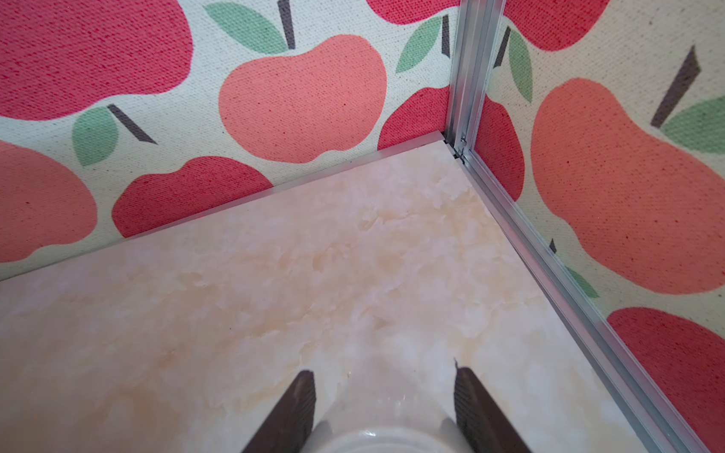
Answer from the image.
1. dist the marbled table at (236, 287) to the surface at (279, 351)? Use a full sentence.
The distance separating the marbled table at (236, 287) and the surface at (279, 351) is roughly 3.2 in.
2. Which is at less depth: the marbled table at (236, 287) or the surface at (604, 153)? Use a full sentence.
Out of the marbled table at (236, 287) and the surface at (604, 153), closest to the camera is the surface at (604, 153).
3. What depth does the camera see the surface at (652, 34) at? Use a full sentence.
The estimated depth of the surface at (652, 34) from the camera is 7.1 in.
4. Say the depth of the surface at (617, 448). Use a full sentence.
From where the picture was taken, the surface at (617, 448) is about 7.6 in away.
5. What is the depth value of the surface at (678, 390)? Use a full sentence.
In camera coordinates, the surface at (678, 390) has a depth of 9.2 in.
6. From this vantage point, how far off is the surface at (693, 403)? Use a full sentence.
The distance from the camera to the surface at (693, 403) is 8.9 in.
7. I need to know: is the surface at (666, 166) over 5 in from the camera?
Yes
